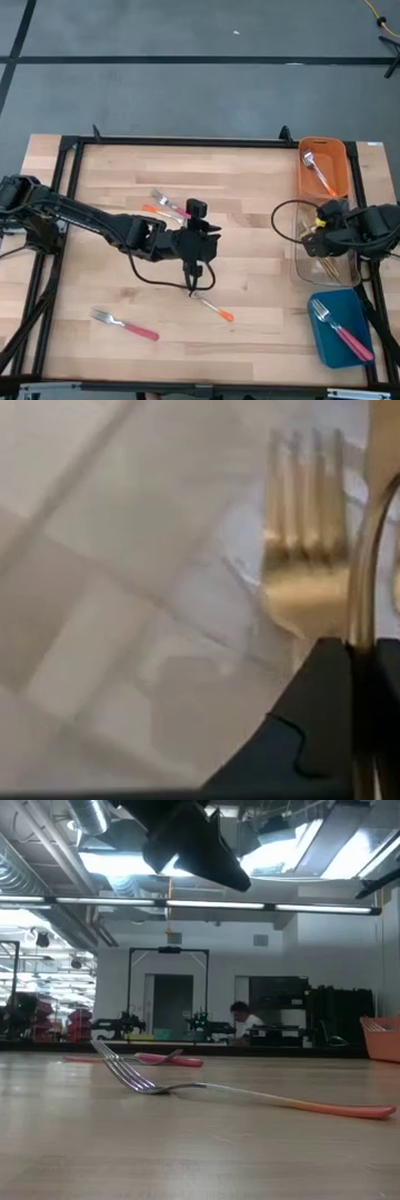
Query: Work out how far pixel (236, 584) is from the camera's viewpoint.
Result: 19.0 cm.
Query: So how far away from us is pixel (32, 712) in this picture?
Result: 20.1 cm.
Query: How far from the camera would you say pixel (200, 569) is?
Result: 19.3 cm.
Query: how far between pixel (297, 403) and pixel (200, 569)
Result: 6.3 cm.
